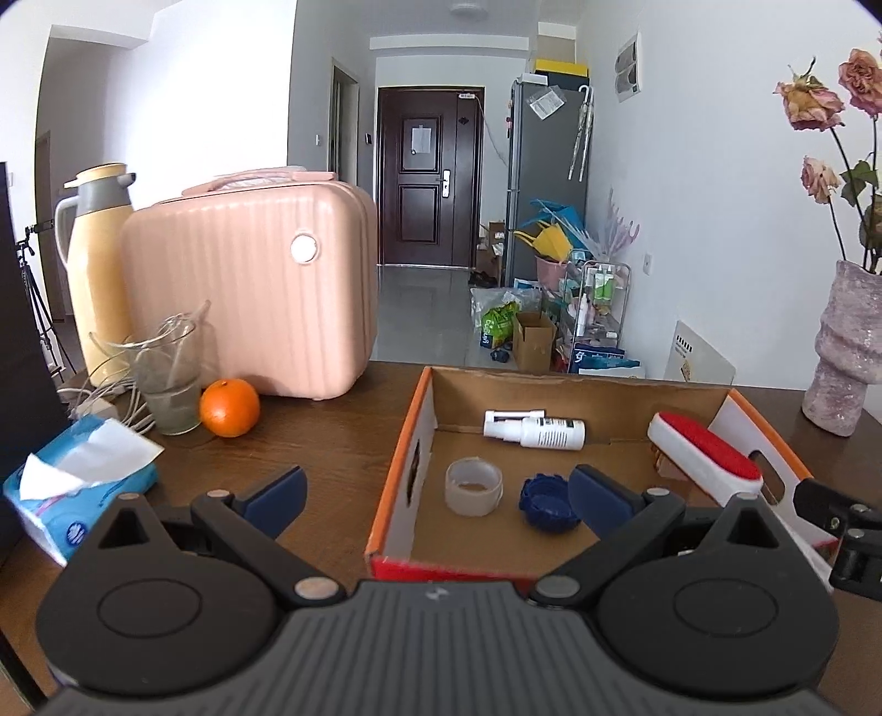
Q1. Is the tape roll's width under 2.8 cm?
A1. no

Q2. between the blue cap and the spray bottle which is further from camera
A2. The spray bottle, by depth.

